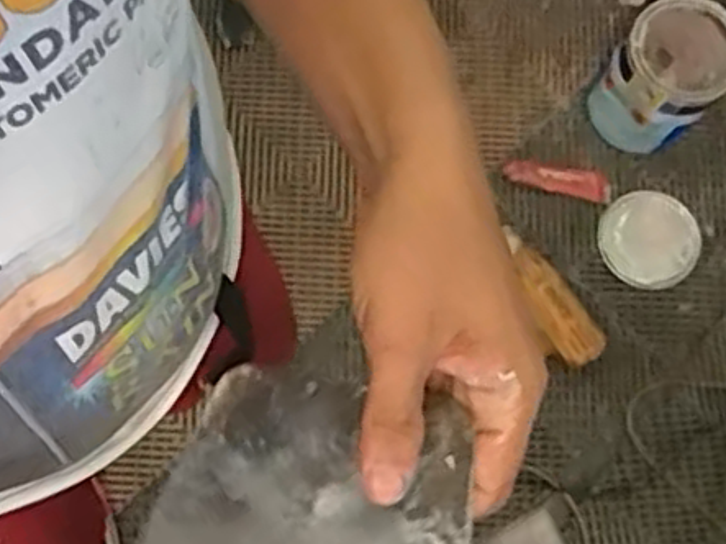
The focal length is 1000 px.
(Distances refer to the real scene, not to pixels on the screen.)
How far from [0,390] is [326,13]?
0.197 metres

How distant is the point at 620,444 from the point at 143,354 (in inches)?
50.12

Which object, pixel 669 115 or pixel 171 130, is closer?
pixel 171 130

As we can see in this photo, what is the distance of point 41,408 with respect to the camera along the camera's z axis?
409 millimetres

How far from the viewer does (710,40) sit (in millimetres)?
1560

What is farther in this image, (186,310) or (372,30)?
(186,310)

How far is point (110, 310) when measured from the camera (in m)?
0.402

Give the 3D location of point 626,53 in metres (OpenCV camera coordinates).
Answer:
(0.381, -0.319, 1.505)

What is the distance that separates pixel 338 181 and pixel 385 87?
45.24 inches

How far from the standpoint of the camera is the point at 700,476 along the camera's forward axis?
155.8cm

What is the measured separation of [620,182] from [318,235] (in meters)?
0.497

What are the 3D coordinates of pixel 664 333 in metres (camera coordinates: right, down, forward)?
(0.472, 0.097, 1.631)

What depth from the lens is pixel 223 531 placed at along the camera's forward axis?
406 millimetres

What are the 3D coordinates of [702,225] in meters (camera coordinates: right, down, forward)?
(0.537, -0.074, 1.656)

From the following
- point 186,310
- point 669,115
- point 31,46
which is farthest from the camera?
point 669,115

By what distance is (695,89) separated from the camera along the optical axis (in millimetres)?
1553

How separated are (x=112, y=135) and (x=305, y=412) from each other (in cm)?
14.5

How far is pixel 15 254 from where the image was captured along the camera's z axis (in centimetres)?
34.5

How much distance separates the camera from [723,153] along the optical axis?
1.669m

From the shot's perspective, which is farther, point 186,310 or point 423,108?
point 186,310

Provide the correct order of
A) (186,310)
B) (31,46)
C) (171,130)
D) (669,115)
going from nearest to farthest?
(31,46) → (171,130) → (186,310) → (669,115)

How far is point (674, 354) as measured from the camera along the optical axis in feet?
5.313

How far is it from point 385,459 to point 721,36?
1.353 meters
